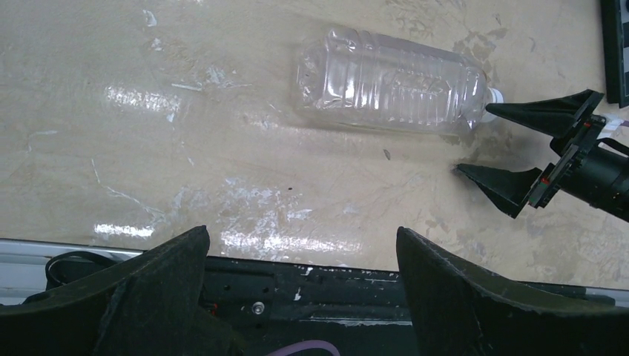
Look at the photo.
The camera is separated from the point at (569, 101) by 33.4 cm.
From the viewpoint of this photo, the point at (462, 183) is 42.1 cm away.
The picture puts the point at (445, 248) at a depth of 42.3 cm.
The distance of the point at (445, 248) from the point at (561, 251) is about 23.6 cm.
